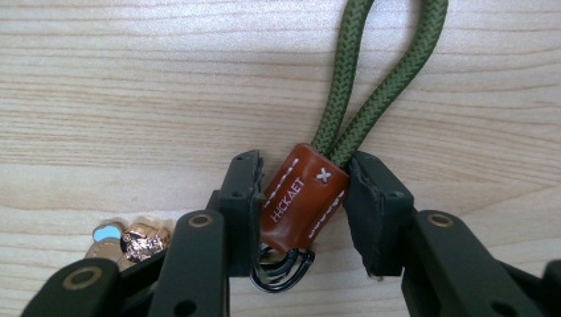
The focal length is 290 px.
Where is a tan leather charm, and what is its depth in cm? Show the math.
Position in the image: (306, 190)
Opposite edges: (266, 243), (329, 161)
Span in the image = sqrt((329 - 266)**2 + (243 - 161)**2) = 103 px
Real span ~ 3.2 cm
Distance from the camera = focal length * real span / span in the image = 290 * 3.2 / 103 = 9.0 cm
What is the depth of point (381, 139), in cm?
10.5
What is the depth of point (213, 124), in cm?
10.5
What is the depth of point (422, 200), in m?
0.111
